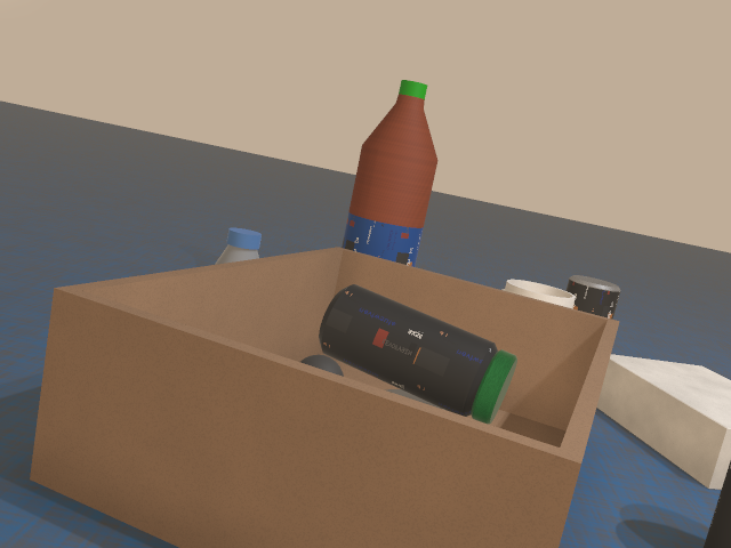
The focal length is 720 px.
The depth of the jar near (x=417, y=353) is 52.2 cm.
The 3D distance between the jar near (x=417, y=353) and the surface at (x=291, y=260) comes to 18.8 cm.
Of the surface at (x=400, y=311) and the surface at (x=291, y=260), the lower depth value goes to the surface at (x=400, y=311).
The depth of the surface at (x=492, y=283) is 152.1 cm.
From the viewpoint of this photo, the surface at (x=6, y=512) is 39.7 cm away.
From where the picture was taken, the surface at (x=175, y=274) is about 50.3 cm away.
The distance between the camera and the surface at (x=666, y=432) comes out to 69.1 cm.
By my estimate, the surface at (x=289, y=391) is 36.1 cm from the camera.
